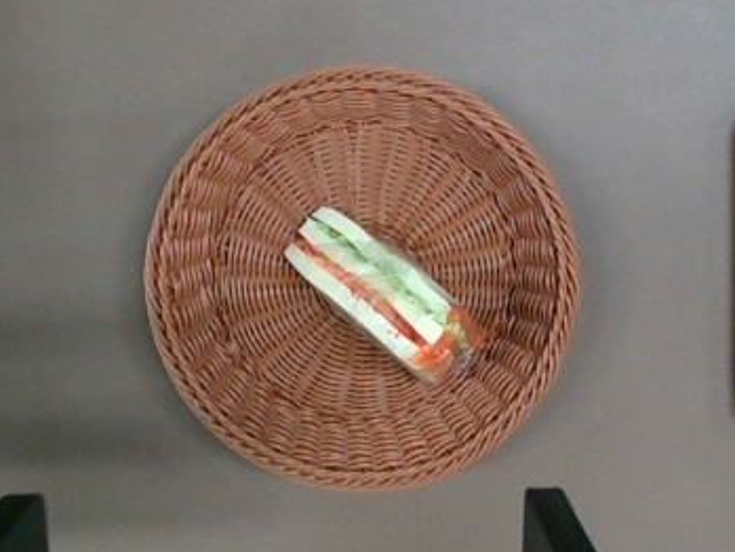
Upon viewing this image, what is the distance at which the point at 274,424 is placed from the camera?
0.601m

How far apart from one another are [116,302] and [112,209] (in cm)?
7.0

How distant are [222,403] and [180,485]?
0.105 metres

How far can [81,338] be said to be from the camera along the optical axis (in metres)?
0.626

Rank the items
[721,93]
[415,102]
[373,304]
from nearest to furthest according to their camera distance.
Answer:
1. [373,304]
2. [415,102]
3. [721,93]

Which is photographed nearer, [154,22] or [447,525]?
[154,22]

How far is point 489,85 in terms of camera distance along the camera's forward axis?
1.921ft

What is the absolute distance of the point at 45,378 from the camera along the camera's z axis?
0.633 metres

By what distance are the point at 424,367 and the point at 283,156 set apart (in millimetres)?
189

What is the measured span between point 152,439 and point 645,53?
0.470 m

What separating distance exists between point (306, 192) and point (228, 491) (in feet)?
0.801

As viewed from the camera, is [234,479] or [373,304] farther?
[234,479]

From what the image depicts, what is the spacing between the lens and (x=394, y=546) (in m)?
0.657

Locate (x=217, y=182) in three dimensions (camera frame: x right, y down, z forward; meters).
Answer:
(-0.104, -0.066, 0.570)

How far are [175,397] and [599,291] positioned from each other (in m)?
0.332

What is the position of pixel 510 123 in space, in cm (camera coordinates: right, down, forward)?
(9.6, -10.2, 53.9)

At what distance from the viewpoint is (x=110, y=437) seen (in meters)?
0.642

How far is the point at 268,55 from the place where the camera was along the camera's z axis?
58.3 cm

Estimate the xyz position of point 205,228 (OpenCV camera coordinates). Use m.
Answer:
(-0.115, -0.034, 0.583)

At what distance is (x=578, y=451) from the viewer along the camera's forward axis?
639 millimetres

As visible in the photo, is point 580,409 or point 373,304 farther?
point 580,409

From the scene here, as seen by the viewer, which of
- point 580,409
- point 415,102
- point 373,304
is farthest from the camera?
point 580,409

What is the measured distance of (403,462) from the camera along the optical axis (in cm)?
59.1
